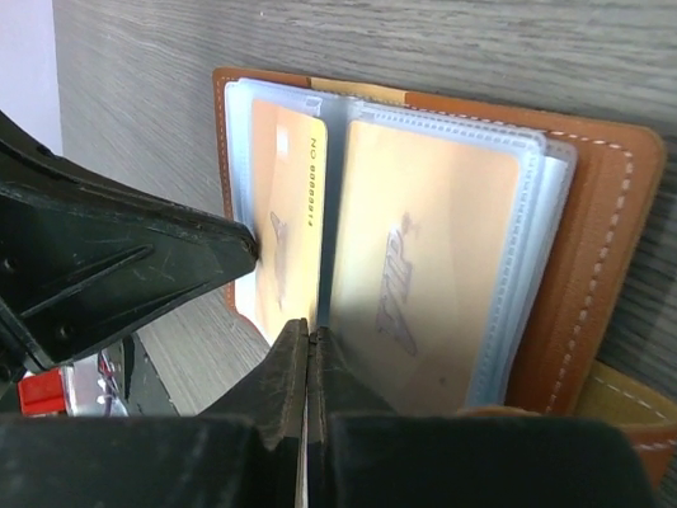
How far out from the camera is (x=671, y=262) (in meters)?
0.083

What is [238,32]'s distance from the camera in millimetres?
198

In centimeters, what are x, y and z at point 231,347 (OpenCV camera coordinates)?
(-5.2, 4.5, 23.8)

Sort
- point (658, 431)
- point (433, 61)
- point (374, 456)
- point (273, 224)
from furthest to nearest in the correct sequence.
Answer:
point (273, 224)
point (433, 61)
point (658, 431)
point (374, 456)

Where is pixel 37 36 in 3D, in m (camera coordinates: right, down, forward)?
(-0.369, -0.267, 0.598)

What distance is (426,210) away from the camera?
0.110 metres

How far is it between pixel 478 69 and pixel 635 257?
51 mm

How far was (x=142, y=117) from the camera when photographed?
31.5 centimetres

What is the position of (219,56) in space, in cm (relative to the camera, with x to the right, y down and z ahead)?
(-5.1, -8.5, 21.4)

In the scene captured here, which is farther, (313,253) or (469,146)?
(313,253)

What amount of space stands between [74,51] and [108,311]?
411mm

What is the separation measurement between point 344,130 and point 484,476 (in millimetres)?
111

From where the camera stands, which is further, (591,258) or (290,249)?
(290,249)

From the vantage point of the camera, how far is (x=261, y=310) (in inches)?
7.34

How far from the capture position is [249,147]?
0.170 metres

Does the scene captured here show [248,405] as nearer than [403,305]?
Yes

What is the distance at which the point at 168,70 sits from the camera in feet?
0.879

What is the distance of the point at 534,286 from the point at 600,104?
34mm

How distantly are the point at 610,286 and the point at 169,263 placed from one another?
0.138m

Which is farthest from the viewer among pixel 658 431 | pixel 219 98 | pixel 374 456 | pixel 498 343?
pixel 219 98

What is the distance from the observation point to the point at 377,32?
0.440 ft

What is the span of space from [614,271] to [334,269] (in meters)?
0.077

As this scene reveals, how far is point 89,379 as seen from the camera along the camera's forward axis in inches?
25.51
